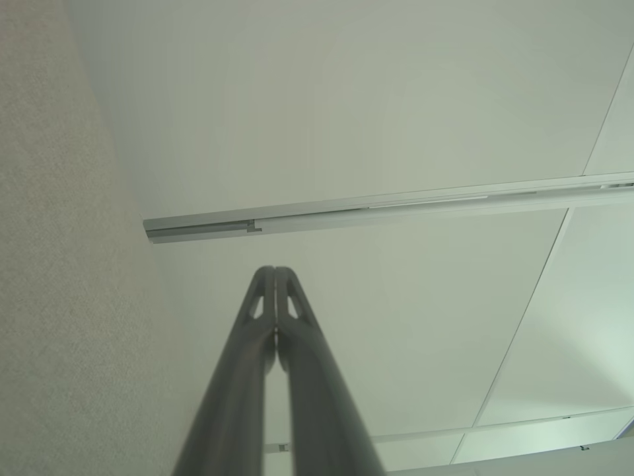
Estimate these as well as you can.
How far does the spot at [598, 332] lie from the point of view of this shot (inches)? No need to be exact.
Around 42in.
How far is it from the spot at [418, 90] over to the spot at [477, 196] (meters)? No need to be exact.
Around 0.28m.
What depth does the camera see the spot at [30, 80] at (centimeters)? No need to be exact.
Around 21cm.
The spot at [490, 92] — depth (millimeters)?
Around 661mm.
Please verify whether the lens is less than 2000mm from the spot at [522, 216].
Yes.
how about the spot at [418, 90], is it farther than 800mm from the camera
No.
